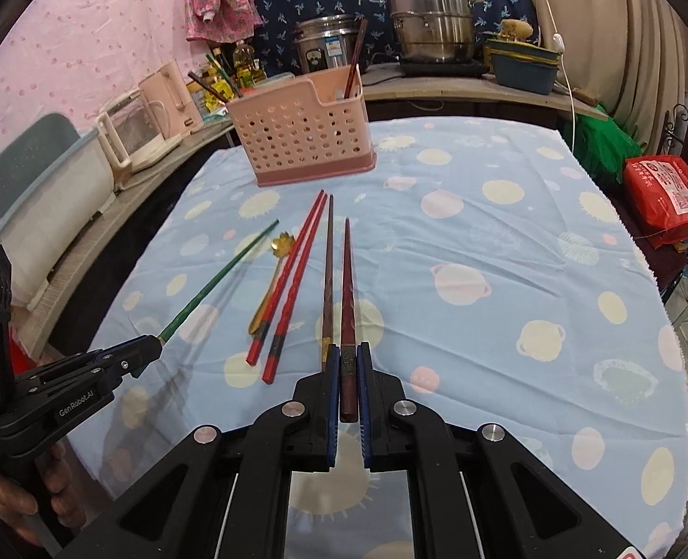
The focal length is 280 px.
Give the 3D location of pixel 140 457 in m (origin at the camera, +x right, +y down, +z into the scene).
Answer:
(-0.180, 0.154, 0.164)

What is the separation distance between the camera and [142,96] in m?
0.494

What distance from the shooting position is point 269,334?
0.744 ft

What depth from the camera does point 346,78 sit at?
1.046 ft

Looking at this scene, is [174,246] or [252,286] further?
[174,246]

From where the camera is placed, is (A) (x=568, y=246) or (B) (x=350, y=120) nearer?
(A) (x=568, y=246)

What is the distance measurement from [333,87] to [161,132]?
606 mm

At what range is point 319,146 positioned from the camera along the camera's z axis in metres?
0.351

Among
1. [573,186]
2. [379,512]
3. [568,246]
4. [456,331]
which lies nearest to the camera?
[379,512]

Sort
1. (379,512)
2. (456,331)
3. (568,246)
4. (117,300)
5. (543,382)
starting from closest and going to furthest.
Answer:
1. (379,512)
2. (543,382)
3. (456,331)
4. (568,246)
5. (117,300)

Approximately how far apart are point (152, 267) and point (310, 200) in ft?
0.821

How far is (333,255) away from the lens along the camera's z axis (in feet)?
0.887

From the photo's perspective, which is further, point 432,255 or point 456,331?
point 432,255

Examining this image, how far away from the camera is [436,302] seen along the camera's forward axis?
21.0 centimetres

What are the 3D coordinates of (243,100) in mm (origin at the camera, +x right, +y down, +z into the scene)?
(-133, -235, 304)

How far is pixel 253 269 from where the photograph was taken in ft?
0.938

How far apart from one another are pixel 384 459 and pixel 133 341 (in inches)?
7.41

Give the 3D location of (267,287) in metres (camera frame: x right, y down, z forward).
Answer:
(-0.073, 0.008, 0.263)

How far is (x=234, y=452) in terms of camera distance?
60 millimetres

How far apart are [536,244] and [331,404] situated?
9.60 inches

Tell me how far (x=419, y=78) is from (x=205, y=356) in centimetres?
88.2

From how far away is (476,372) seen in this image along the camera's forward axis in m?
0.166

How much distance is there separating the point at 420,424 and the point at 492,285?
0.581 feet
